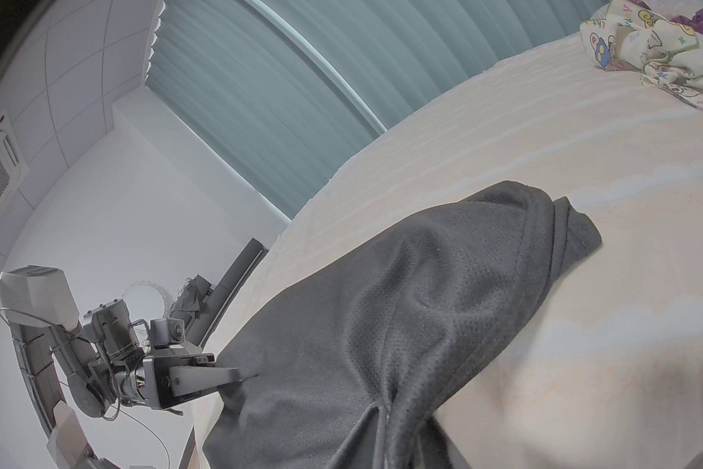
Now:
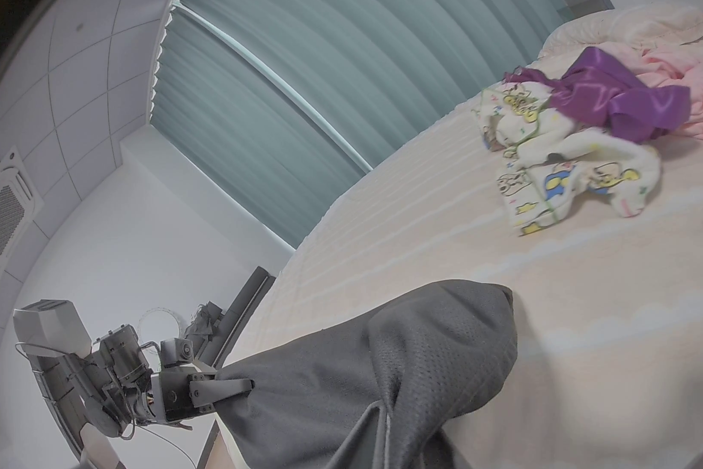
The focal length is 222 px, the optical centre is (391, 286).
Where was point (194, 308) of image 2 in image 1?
[181, 282]
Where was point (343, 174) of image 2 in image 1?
[352, 137]
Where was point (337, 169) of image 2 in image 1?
[347, 132]
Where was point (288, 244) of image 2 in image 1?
[285, 214]
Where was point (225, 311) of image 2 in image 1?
[214, 286]
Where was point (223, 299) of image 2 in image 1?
[212, 274]
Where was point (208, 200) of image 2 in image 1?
[201, 165]
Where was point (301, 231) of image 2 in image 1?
[300, 200]
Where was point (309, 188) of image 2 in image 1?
[313, 153]
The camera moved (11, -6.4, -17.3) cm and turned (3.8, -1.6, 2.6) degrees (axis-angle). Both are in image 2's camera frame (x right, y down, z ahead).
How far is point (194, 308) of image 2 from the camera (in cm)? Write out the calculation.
Same point in image 1: (181, 282)
Lens distortion: too large to triangulate
Depth ≈ 184.4 cm
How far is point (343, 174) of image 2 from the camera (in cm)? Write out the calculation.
Same point in image 1: (352, 137)
Lens distortion: too large to triangulate
Depth ≈ 168.8 cm
